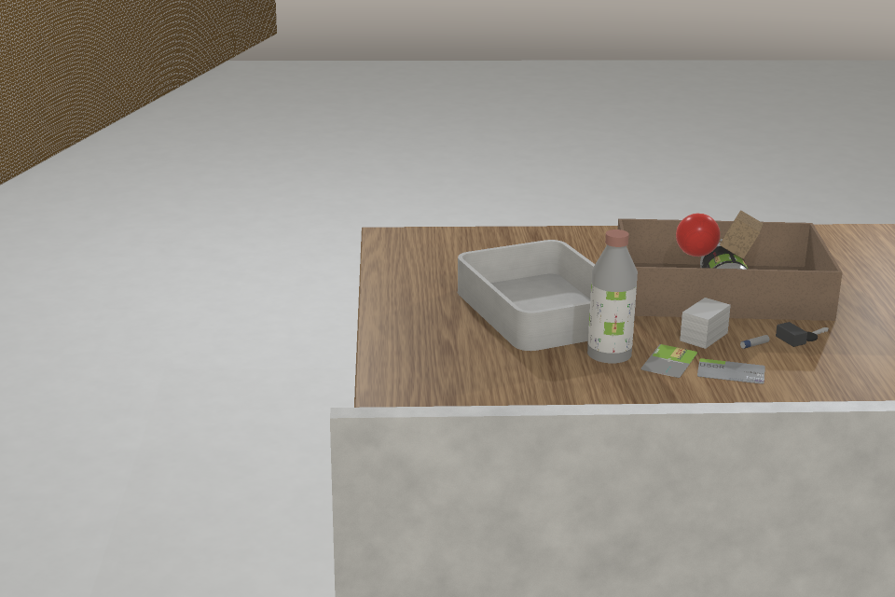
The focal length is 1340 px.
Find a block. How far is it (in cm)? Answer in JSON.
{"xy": [791, 334], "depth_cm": 184.0}
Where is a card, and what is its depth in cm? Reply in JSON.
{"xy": [731, 370], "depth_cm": 177.4}
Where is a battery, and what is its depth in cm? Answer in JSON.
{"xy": [754, 341], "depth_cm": 183.9}
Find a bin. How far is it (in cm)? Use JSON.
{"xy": [530, 289], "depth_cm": 200.9}
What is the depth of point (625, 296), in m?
1.755
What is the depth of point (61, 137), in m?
4.995
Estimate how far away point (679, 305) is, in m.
1.924
